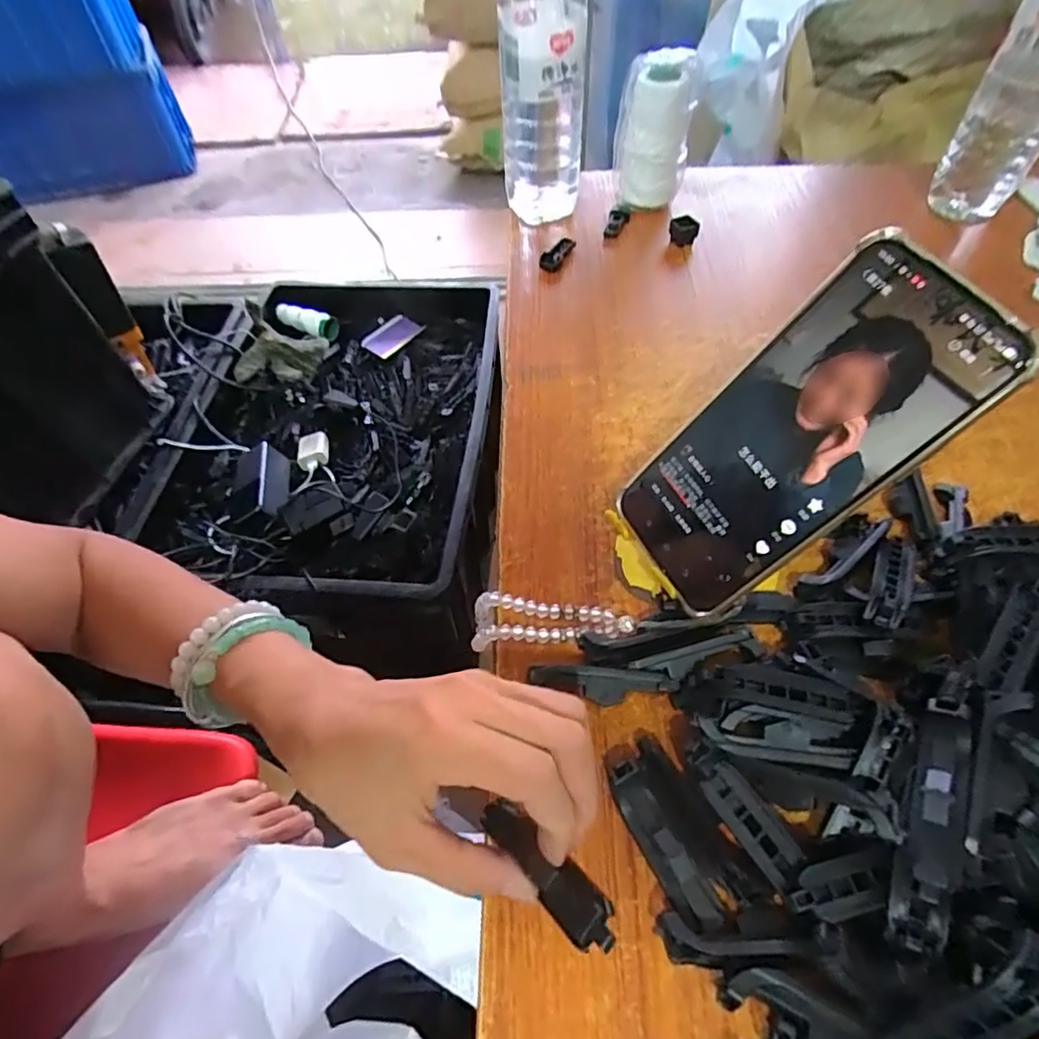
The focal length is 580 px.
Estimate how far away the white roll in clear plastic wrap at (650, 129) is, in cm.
52.4
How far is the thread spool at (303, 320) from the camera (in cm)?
98.4
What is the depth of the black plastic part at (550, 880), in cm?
21.8
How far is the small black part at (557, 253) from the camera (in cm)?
51.0
